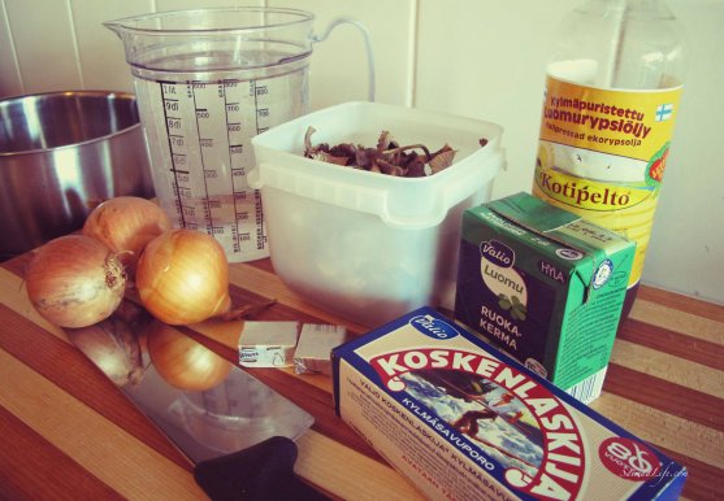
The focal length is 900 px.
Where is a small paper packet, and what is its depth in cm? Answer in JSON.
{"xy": [268, 344], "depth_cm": 53.7}
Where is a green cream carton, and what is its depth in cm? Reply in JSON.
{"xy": [543, 287], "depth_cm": 46.2}
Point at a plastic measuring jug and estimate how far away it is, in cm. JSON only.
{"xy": [219, 108], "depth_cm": 60.4}
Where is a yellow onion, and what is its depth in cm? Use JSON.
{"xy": [74, 281], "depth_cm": 54.4}
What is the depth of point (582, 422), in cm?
43.9
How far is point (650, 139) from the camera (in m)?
0.491
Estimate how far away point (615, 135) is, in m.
0.492
